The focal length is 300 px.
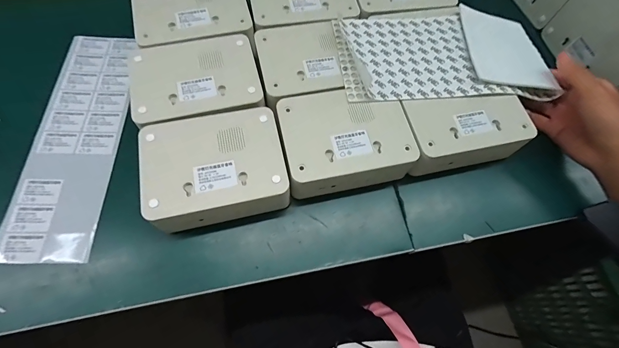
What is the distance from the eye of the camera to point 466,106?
34.4 cm

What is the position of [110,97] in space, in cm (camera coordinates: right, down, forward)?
(-25.2, -9.7, 37.9)

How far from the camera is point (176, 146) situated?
30.3 cm

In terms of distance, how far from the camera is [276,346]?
1.361 ft

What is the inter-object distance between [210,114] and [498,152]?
32.9cm

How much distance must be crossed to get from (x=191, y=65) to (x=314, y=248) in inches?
9.77

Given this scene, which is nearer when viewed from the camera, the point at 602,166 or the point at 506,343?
the point at 602,166

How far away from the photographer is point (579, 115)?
1.102 ft

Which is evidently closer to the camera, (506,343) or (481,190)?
(481,190)

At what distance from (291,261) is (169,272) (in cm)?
12.8

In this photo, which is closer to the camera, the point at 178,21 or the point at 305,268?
the point at 305,268

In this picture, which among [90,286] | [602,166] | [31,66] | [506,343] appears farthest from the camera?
[506,343]

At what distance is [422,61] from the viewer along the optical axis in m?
0.360

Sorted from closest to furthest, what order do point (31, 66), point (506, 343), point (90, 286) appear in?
point (90, 286) < point (31, 66) < point (506, 343)

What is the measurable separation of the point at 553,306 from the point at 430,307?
57.1cm

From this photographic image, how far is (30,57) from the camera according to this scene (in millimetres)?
466

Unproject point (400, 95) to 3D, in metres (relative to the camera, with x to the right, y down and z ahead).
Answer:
(0.103, -0.090, 0.342)

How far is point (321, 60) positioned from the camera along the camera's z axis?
358mm

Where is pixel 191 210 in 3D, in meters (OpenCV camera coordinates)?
(-0.111, 0.034, 0.283)

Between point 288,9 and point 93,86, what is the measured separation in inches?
10.57

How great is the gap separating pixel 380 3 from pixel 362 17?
3.0 cm

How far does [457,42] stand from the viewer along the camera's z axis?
372mm

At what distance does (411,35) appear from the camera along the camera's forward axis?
1.230 ft
